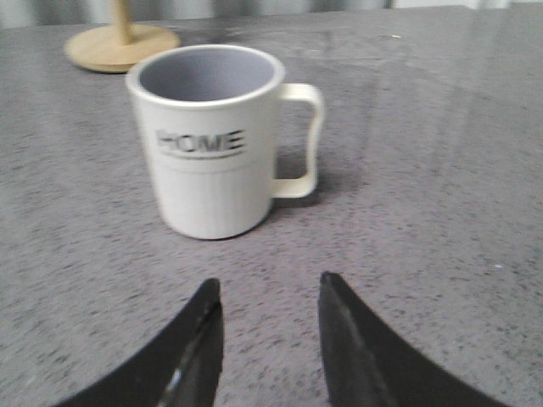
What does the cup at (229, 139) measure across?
It measures about 10.5 centimeters.
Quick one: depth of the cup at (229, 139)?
21.6 centimeters from the camera.
